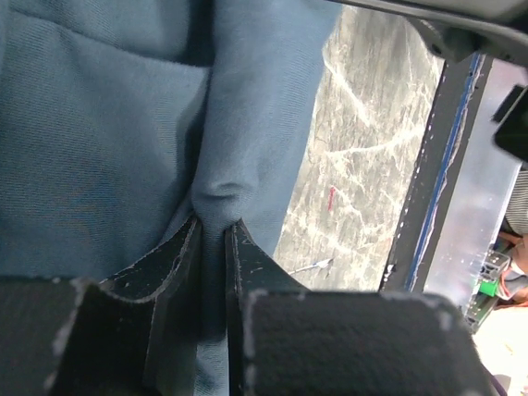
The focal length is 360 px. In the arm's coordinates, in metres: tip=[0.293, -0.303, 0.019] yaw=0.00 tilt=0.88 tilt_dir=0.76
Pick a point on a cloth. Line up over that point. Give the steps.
Cloth: at (124, 91)
Spot straight below the gripper: (199, 210)
Error right in the image ≈ -0.032 m
Error up in the image ≈ 0.052 m
Image right, in the arm's axes = (cos(yaw), sin(yaw)) = (cos(0.00), sin(0.00)) = (1.000, 0.000)
Image up, in the arm's axes = (-sin(yaw), cos(yaw)) = (0.000, 1.000)
Move = error right × image right + error up × image up = -0.032 × (1.000, 0.000) + 0.052 × (0.000, 1.000) = (-0.032, 0.052) m
Goal = tip + move = (0.293, -0.303) + (-0.032, 0.052) = (0.261, -0.251) m
Length of the move = √((-0.032)² + 0.052²) = 0.061 m
Lined up before moving (within 0.02 m)? 0.061 ≥ 0.02, so no
